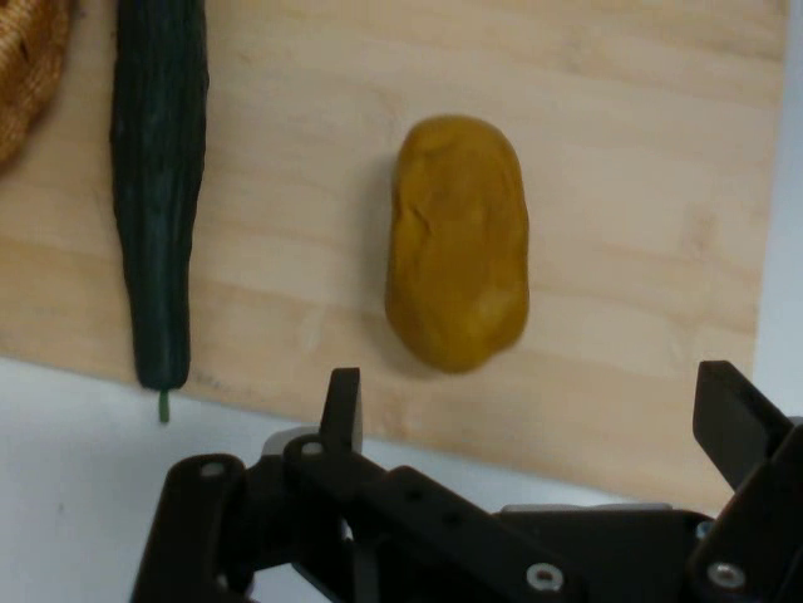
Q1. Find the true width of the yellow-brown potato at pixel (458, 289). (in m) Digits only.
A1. 0.045

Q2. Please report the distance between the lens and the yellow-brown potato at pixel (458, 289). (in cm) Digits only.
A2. 24.1

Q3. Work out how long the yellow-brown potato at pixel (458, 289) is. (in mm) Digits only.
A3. 87

